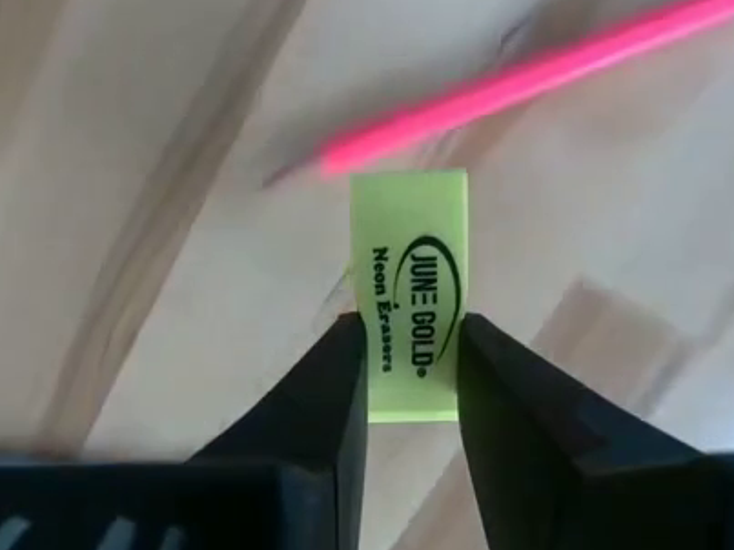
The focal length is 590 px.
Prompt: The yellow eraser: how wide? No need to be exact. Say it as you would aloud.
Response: two centimetres

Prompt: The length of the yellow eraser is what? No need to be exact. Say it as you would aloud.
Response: four centimetres

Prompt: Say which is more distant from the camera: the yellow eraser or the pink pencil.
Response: the pink pencil

